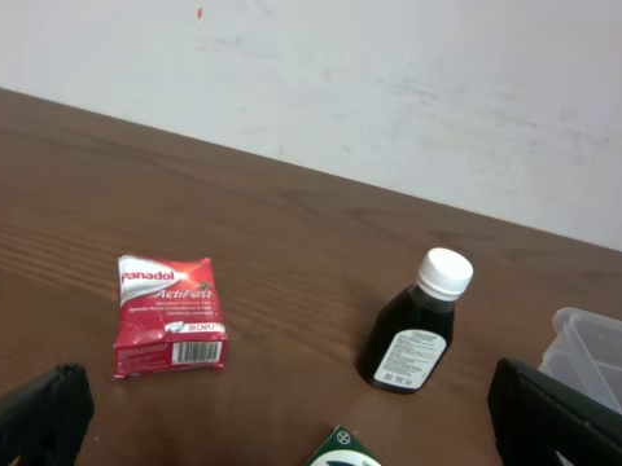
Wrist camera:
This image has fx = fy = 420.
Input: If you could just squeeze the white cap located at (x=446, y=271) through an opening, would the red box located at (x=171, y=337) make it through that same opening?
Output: No
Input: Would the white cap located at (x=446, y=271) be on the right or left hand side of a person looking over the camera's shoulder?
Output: Right
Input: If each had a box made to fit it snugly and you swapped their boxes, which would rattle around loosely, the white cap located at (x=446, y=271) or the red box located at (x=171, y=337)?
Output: The white cap
